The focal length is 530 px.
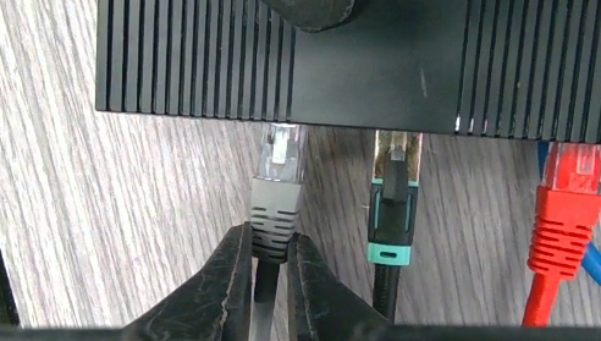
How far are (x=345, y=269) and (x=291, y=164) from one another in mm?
45

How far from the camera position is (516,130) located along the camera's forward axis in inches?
4.71

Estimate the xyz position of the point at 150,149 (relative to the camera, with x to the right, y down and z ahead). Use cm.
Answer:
(-4.6, -0.6, 16.1)

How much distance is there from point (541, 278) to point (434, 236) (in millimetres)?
34

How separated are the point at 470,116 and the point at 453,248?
0.054 m

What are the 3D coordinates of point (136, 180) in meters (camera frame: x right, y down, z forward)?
(-0.051, 0.003, 0.162)

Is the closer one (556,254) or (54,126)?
(556,254)

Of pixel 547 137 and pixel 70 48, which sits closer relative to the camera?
pixel 547 137

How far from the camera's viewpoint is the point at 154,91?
13.0 centimetres

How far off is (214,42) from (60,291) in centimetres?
9.9

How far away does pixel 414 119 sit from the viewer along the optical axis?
121 millimetres

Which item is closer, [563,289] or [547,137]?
[547,137]

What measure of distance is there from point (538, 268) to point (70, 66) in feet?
0.473

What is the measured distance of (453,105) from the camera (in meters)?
0.120

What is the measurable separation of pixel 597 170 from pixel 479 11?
49 mm

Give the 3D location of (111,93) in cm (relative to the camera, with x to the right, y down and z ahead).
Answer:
(-4.7, -1.9, 12.9)

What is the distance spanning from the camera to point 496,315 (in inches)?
6.41

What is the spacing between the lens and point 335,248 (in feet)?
0.533

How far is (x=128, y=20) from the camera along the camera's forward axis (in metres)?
0.129

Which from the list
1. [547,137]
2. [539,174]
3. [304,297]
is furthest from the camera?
[539,174]

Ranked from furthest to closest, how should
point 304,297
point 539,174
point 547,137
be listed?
point 539,174
point 547,137
point 304,297

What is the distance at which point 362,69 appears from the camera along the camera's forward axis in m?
0.121

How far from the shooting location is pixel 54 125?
0.530 ft
